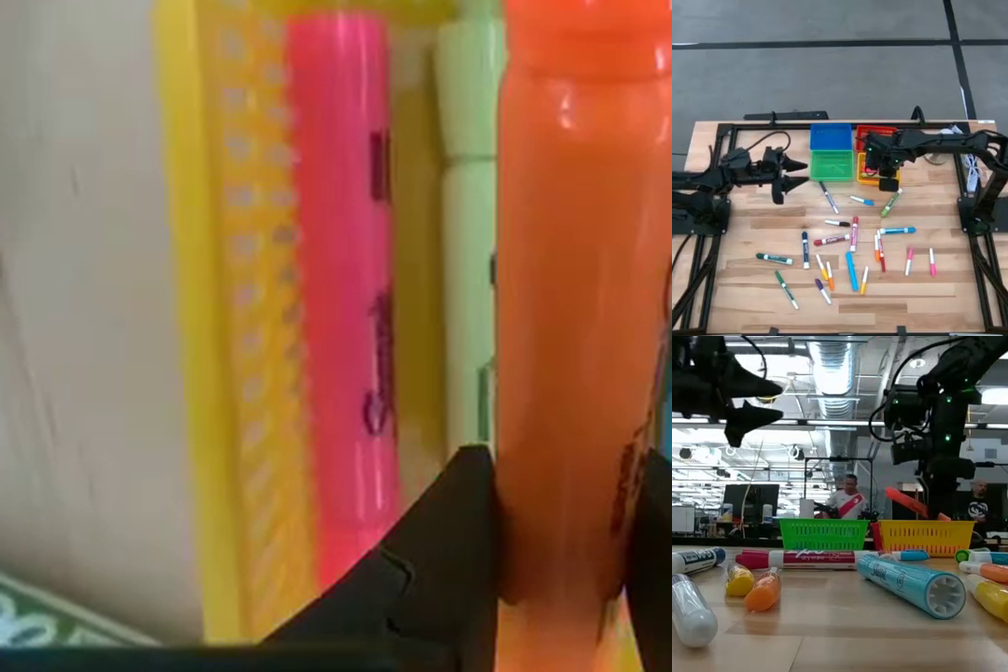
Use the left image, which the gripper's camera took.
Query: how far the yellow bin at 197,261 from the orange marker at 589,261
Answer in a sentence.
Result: They're about 5.7cm apart.
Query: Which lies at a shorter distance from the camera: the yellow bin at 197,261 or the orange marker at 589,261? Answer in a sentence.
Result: The orange marker is closer to the camera.
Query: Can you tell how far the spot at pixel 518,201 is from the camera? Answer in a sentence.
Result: The depth is 6.6cm.
